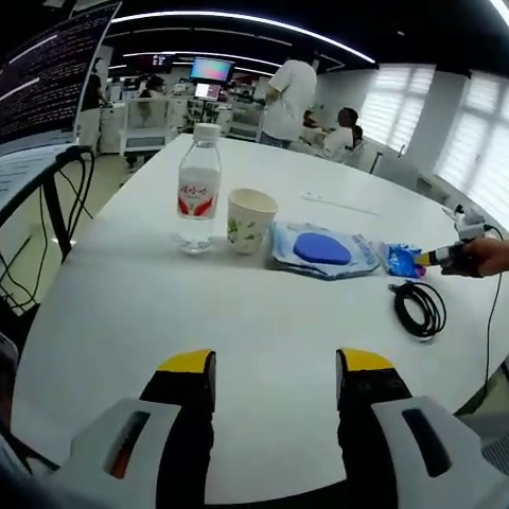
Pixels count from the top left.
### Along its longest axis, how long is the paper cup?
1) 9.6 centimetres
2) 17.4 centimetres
1

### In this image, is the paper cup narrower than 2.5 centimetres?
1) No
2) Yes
1

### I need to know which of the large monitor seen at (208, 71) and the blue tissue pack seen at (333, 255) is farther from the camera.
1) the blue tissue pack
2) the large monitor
2

